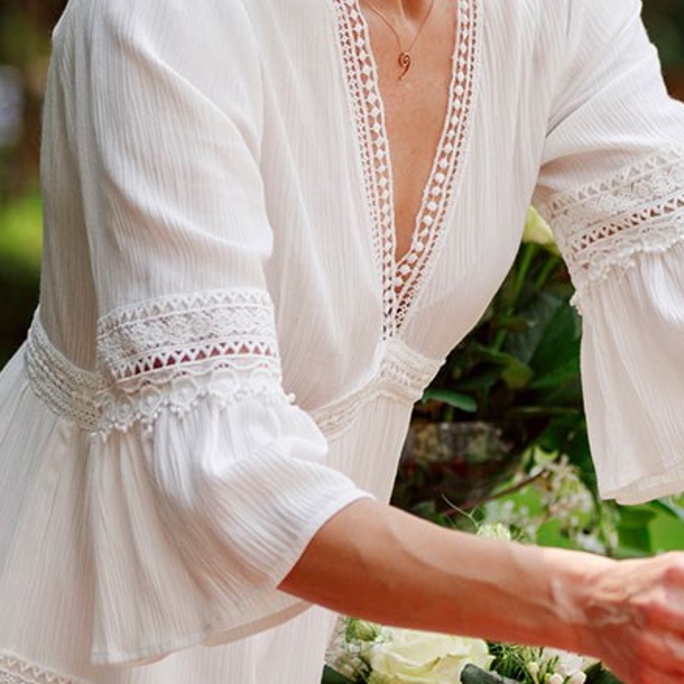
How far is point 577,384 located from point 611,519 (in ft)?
0.61

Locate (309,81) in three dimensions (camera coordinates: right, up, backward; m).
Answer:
(-0.03, 0.21, -1.82)

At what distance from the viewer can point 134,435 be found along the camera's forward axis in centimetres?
160

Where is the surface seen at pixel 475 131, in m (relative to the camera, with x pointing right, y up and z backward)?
(0.12, 0.18, -1.95)

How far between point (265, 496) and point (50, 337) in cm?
44

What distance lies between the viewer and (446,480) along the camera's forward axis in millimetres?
2250

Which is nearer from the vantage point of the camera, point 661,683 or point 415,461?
point 661,683

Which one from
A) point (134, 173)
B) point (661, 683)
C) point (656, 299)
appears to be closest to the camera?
point (661, 683)

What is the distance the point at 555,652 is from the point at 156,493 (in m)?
0.34

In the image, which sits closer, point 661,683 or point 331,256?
point 661,683

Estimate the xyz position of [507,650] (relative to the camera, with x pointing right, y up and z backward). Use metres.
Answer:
(0.13, -0.23, -1.73)

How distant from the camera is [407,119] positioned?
1.91m

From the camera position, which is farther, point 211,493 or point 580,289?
point 580,289

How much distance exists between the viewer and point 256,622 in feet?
5.02

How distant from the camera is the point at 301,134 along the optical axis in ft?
5.95

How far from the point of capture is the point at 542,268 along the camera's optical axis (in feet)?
7.51

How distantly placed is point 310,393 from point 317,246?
4.9 inches

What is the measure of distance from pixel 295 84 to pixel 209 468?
0.44 metres

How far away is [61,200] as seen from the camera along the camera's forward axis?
1.75m

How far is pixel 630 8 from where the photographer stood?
6.93 ft

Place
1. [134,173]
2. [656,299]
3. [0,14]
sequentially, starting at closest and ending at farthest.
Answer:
1. [134,173]
2. [656,299]
3. [0,14]

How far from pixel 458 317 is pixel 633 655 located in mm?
672

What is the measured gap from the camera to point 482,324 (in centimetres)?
226
